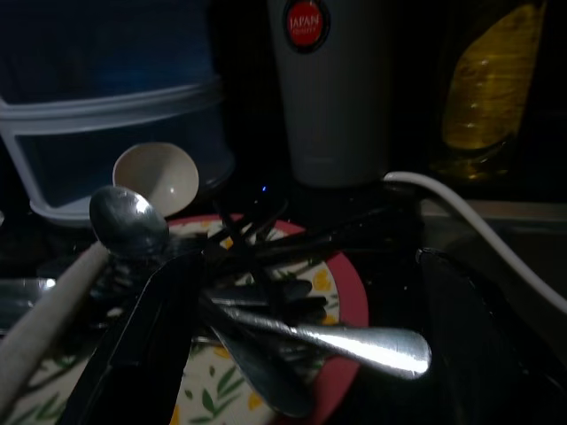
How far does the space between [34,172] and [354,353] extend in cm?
33.6

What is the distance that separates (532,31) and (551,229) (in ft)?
0.609

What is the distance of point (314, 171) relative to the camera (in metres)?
0.377

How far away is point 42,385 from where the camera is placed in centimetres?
17.3

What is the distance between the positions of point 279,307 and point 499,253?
251 mm

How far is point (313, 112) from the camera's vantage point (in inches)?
13.68

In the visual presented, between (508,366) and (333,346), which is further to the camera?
(333,346)

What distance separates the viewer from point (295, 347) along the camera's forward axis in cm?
17.3

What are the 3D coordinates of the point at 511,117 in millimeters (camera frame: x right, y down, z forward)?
(233, -90, 362)

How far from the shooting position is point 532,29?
0.327 m

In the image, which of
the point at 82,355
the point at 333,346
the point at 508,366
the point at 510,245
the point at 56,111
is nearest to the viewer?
the point at 508,366

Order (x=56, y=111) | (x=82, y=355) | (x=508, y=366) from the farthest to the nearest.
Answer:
(x=56, y=111), (x=82, y=355), (x=508, y=366)

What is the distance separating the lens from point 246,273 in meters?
0.226

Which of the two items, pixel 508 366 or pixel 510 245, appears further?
pixel 510 245

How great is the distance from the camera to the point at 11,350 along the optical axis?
0.159 meters

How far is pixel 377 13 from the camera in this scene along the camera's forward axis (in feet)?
1.016

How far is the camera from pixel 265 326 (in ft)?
0.595

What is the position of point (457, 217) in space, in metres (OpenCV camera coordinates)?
(0.175, 0.012, 0.356)

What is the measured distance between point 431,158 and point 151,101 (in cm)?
30.1

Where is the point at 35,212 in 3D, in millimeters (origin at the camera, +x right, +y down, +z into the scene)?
(-272, 7, 391)

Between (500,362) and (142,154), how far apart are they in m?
0.318

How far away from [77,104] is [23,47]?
93 millimetres
